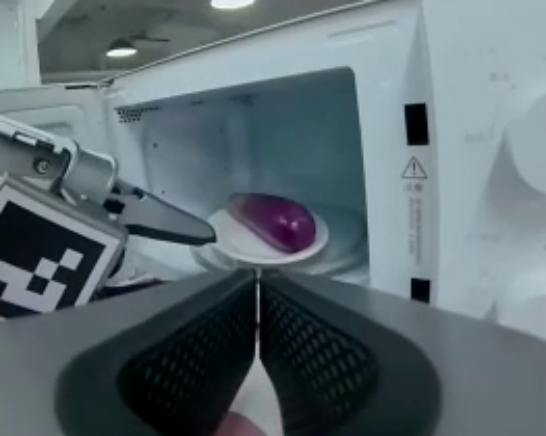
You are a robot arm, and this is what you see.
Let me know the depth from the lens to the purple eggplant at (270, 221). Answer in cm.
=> 32 cm
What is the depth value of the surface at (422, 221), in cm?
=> 17 cm
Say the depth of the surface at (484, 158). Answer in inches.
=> 4 in
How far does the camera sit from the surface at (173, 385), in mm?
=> 78 mm
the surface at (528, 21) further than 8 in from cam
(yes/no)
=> no
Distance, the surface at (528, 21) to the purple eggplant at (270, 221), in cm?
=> 27 cm
